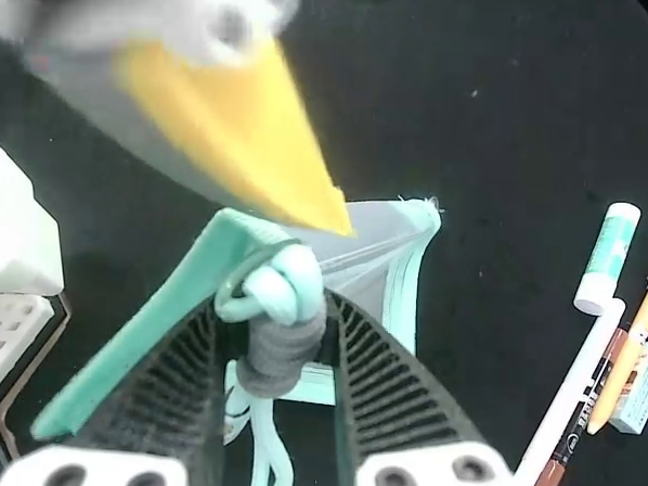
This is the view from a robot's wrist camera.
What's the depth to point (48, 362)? 25.0 centimetres
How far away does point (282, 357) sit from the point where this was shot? 11.8 centimetres
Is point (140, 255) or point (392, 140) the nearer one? point (140, 255)
